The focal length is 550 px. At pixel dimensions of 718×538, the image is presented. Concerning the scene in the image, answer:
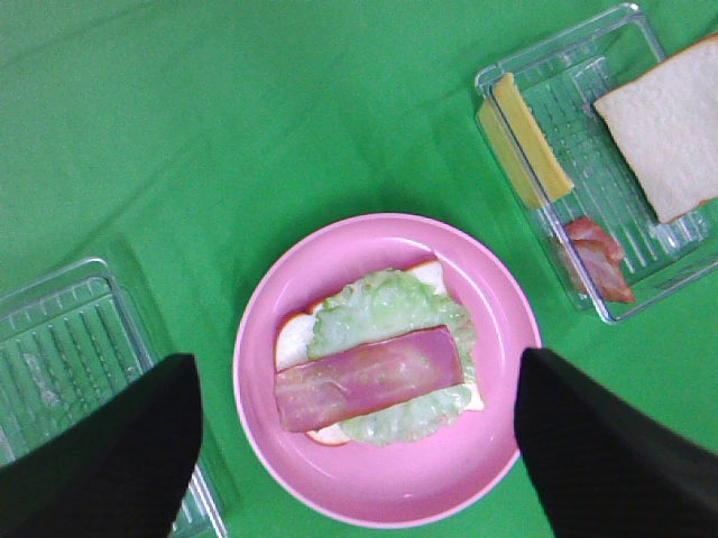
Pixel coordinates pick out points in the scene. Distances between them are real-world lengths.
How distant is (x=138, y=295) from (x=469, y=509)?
27.9 centimetres

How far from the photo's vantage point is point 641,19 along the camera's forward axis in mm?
440

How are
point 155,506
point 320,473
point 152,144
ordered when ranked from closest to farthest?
point 155,506 → point 320,473 → point 152,144

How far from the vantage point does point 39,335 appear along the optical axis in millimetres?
381

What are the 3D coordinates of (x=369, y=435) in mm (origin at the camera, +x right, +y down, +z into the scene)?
(9, 127, 370)

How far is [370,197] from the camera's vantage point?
416mm

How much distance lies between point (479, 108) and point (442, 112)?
28 mm

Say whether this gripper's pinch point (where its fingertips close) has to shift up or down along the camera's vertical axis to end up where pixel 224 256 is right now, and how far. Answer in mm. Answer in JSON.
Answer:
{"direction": "up", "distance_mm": 23}

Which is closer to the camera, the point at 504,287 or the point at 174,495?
the point at 174,495

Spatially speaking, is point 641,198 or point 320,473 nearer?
point 320,473

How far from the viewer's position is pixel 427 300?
0.383m

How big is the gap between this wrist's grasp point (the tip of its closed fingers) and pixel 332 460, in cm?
28.8

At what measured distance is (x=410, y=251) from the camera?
0.397 metres

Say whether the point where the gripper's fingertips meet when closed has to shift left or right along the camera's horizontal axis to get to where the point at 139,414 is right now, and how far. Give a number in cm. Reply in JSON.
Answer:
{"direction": "left", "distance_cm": 3.5}

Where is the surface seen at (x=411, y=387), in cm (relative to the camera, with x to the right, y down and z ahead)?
(3.7, 9.6, 37.2)

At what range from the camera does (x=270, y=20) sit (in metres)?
0.422

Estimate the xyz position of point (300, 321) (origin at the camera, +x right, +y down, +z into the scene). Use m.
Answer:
(-0.039, 0.053, 0.379)

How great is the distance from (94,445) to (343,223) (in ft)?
0.985

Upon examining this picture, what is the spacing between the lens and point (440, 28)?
0.437 meters

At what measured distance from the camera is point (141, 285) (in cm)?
39.1

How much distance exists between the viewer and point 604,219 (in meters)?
0.435

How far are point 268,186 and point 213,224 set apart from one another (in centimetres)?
4.8

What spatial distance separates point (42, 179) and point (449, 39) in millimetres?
318

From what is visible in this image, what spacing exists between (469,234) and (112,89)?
283 mm

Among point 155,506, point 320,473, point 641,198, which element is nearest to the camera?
point 155,506

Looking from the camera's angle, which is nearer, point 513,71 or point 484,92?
point 484,92

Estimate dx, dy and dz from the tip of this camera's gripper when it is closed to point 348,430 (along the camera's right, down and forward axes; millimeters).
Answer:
(-6, 92, 249)
